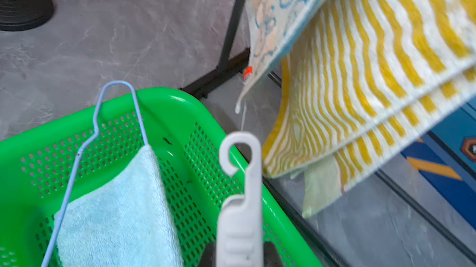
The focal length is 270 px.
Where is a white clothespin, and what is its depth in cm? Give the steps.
Location: (239, 222)
Opposite edges: (216, 239), (262, 239)
Span in pixels = 262 - 216 = 46 px
Physical span ≈ 1.3 cm
Depth = focal length × physical span / span in pixels = 270 × 1.3 / 46 = 7.6 cm
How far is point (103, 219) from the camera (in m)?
0.295
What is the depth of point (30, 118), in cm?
37.6
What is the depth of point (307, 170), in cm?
36.8
